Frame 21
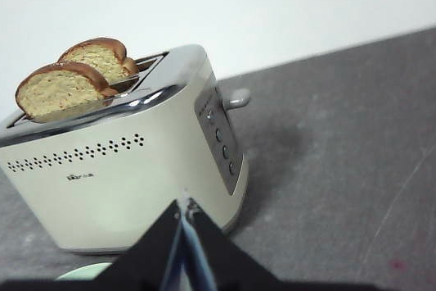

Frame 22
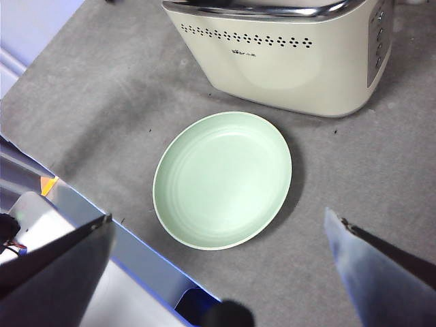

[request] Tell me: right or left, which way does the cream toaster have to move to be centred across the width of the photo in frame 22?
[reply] left
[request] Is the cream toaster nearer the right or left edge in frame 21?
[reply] left
